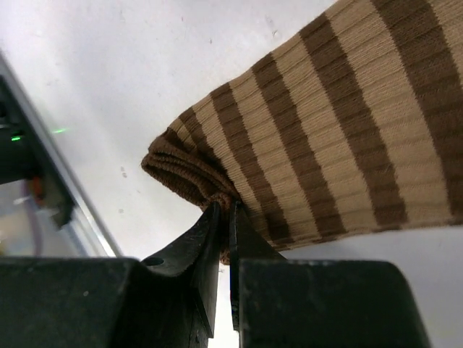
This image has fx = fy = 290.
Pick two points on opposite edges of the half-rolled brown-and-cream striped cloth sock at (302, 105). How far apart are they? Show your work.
Actual size ≈ 9.0 cm
Edges: (302, 29), (302, 245)
Size in pixels = 245 − 29 = 216 px
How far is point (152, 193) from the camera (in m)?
0.203
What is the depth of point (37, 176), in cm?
33.6
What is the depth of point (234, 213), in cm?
12.0
